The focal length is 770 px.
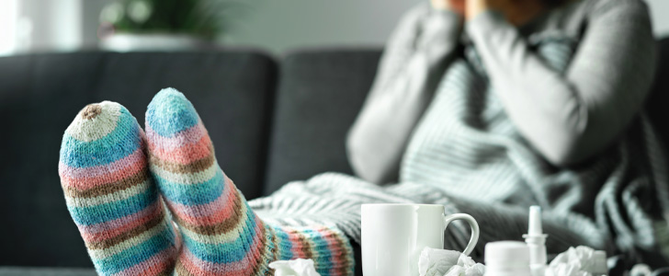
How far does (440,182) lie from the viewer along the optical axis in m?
1.32

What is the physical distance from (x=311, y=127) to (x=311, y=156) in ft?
0.22

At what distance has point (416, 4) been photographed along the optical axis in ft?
7.64

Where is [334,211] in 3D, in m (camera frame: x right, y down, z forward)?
(0.00, 0.08, 0.83)

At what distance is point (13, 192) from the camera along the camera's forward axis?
1587 millimetres

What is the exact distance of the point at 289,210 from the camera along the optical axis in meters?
0.87

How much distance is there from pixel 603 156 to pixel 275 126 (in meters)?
0.69

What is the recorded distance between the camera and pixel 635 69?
1.23 metres

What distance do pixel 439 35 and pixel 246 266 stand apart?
90 cm

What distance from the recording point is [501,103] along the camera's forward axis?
1.32 metres

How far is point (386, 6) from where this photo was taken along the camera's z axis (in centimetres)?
238

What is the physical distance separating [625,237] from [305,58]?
2.59 feet

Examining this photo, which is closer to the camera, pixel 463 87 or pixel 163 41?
pixel 463 87

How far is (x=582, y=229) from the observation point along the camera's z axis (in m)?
1.15

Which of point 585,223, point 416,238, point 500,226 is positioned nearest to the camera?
point 416,238

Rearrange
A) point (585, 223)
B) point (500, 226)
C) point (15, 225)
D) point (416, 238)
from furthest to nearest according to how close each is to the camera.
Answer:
1. point (15, 225)
2. point (585, 223)
3. point (500, 226)
4. point (416, 238)

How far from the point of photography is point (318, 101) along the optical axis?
5.30 feet

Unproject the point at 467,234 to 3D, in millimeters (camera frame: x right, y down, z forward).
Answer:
(144, 104, 838)

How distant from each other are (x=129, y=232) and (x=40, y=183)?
40.1 inches

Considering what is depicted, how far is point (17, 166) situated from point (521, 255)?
1.36 meters

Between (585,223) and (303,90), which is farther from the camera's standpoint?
(303,90)

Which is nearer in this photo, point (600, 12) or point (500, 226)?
point (500, 226)

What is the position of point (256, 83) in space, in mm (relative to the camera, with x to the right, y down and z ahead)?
(-167, -118, 1657)
